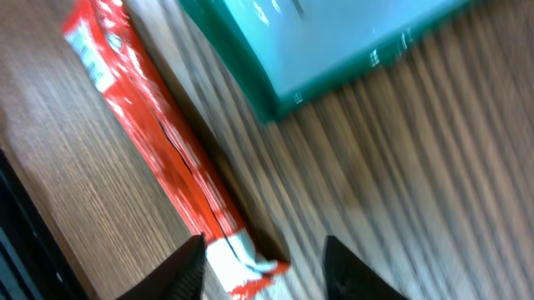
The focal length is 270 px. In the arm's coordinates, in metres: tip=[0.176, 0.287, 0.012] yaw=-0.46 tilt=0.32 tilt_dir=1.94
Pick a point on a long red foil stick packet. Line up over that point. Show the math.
Long red foil stick packet: at (98, 32)
Spot straight below the gripper: (278, 216)
Error right in the picture ≈ -0.083 m
Error up in the picture ≈ 0.080 m
Picture right, in the arm's axes = (cos(yaw), sin(yaw)) = (cos(-0.46), sin(-0.46)) = (0.896, -0.444)
Picture up, in the arm's axes = (-sin(yaw), cos(yaw)) = (0.444, 0.896)
Move = error right × picture right + error up × picture up = -0.083 × (0.896, -0.444) + 0.080 × (0.444, 0.896) = (-0.039, 0.109) m
New position = tip + move = (0.176, 0.287) + (-0.039, 0.109) = (0.137, 0.396) m
Distance to move = √((-0.039)² + 0.109²) = 0.116 m
Lined up to begin with (within 0.02 m)? 0.116 ≥ 0.02, so no
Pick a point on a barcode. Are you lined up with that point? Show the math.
Barcode: at (78, 37)
Spot straight below the gripper: (278, 216)
Error right in the picture ≈ -0.098 m
Error up in the picture ≈ 0.079 m
Picture right, in the arm's axes = (cos(yaw), sin(yaw)) = (cos(-0.46), sin(-0.46)) = (0.896, -0.444)
Picture up, in the arm's axes = (-sin(yaw), cos(yaw)) = (0.444, 0.896)
Move = error right × picture right + error up × picture up = -0.098 × (0.896, -0.444) + 0.079 × (0.444, 0.896) = (-0.053, 0.114) m
New position = tip + move = (0.176, 0.287) + (-0.053, 0.114) = (0.123, 0.401) m
Distance to move = √((-0.053)² + 0.114²) = 0.126 m
Lined up (within 0.02 m)? 0.126 ≥ 0.02, so no
